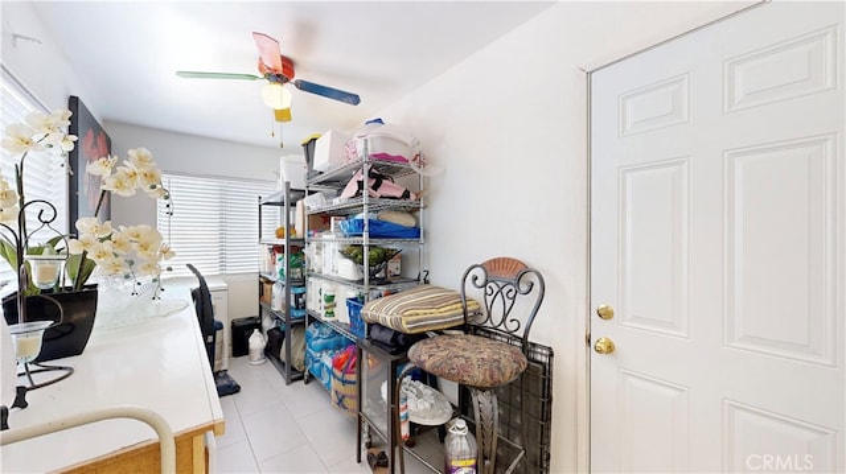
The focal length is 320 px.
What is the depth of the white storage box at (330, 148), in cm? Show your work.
Opposite edges: (330, 129), (330, 169)
Actual size ~ 29.1 cm
Size in pixels = 169 - 129 = 40 px
Depth = focal length * actual size / size in pixels = 320 * 29.1 / 40 = 232.8 cm
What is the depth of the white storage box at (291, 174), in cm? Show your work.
Opposite edges: (293, 154), (293, 188)
Actual size ~ 31.6 cm
Size in pixels = 188 - 154 = 34 px
Depth = focal length * actual size / size in pixels = 320 * 31.6 / 34 = 297.4 cm
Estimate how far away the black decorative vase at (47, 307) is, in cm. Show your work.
Opposite edges: (2, 309), (97, 309)
Actual size ~ 30.4 cm
Size in pixels = 97 - 2 = 95 px
Depth = focal length * actual size / size in pixels = 320 * 30.4 / 95 = 102.4 cm
